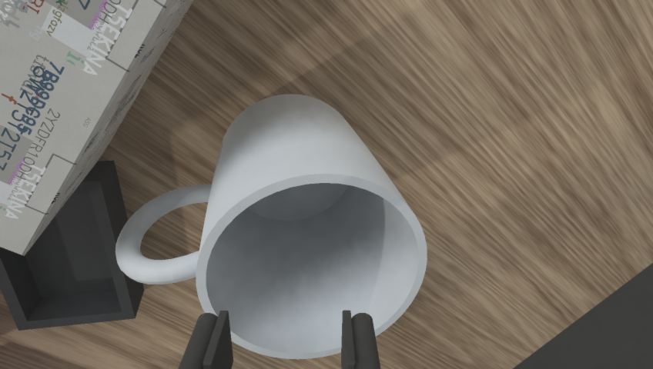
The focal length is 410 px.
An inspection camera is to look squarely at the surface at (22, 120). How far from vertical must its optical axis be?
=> 0 deg.
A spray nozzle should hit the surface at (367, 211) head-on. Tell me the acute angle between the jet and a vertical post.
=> 89 deg.
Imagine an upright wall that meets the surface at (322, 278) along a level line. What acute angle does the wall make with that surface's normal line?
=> 89 deg.
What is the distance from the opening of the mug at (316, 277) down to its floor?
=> 10.3 centimeters.
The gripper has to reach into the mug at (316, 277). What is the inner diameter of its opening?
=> 8.2 centimeters.
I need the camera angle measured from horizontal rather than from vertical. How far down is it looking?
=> 61 deg.
